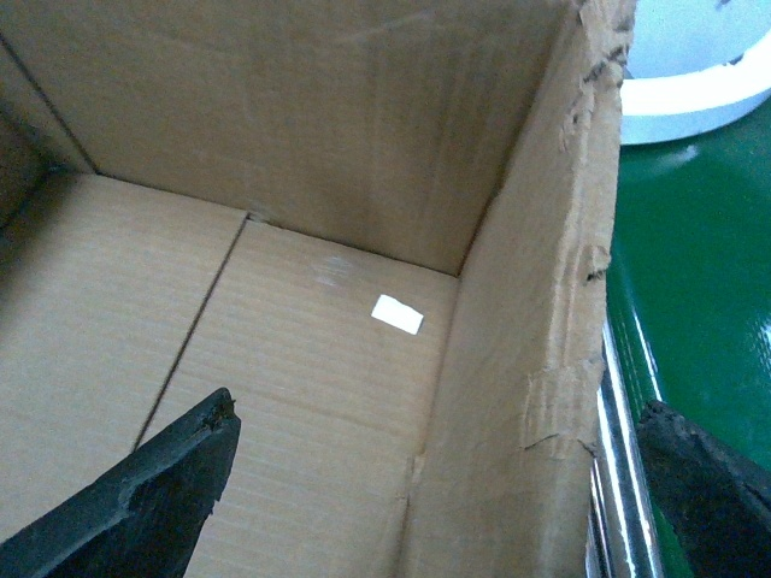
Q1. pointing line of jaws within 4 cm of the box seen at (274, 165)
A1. no

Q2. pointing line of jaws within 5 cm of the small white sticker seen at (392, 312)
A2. no

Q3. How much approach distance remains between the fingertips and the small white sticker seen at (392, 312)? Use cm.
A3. about 18.0 cm

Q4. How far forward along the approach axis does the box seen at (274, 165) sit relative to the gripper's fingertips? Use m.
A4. about 0.194 m

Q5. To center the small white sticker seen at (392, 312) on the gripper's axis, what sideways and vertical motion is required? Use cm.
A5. left by 1.2 cm and down by 8.9 cm

